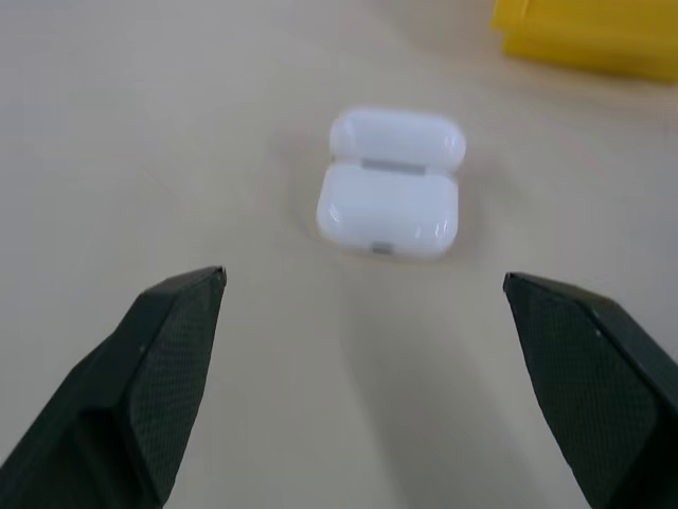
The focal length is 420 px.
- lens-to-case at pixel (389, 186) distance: 17 centimetres.
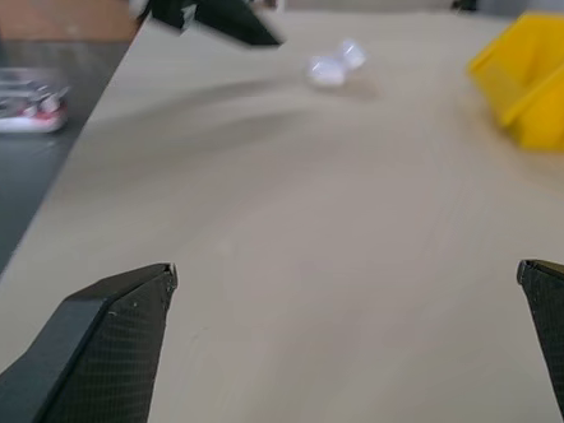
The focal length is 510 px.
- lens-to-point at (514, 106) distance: 35 centimetres.
